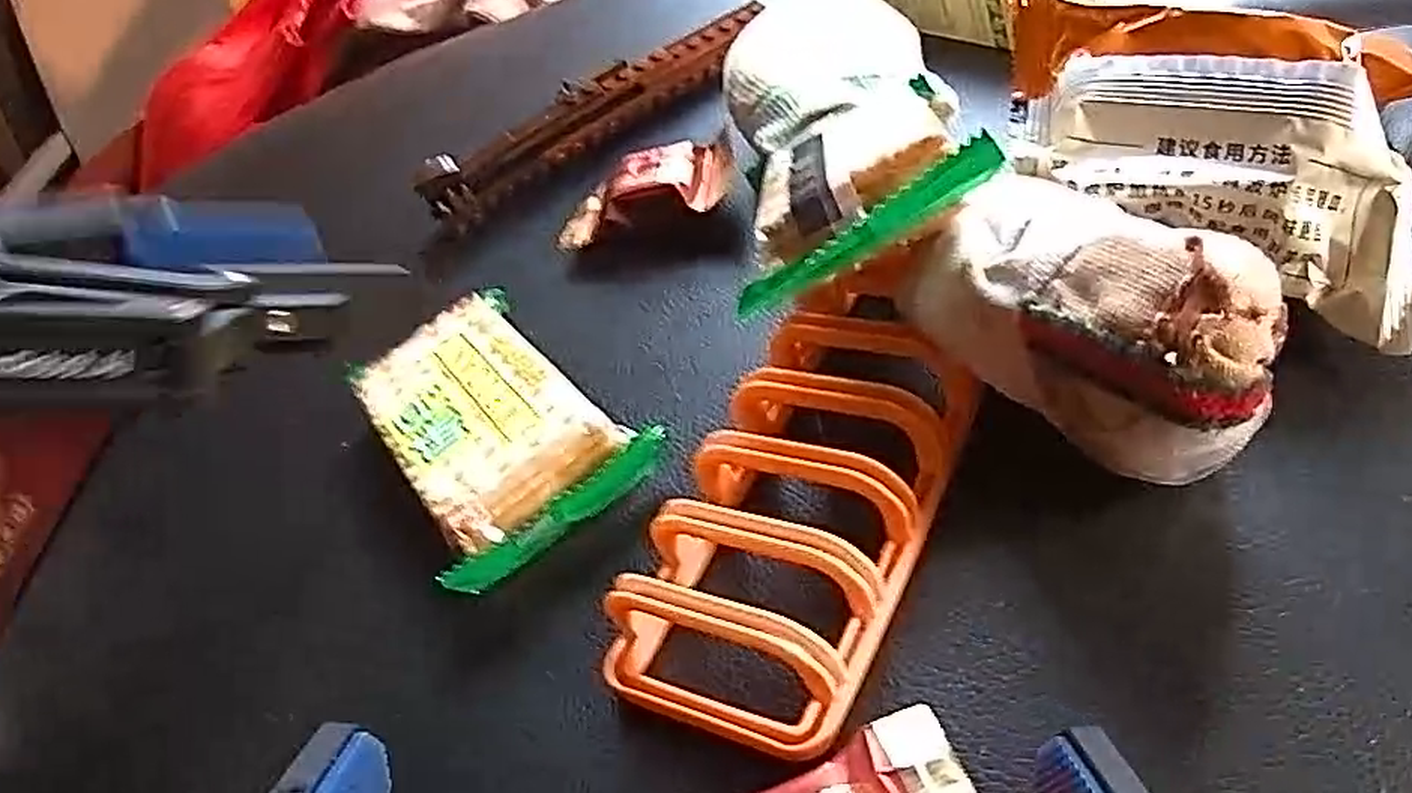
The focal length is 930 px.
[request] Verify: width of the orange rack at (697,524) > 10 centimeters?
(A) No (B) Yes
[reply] A
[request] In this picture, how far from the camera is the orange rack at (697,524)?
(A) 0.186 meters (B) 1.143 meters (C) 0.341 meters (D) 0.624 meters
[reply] A
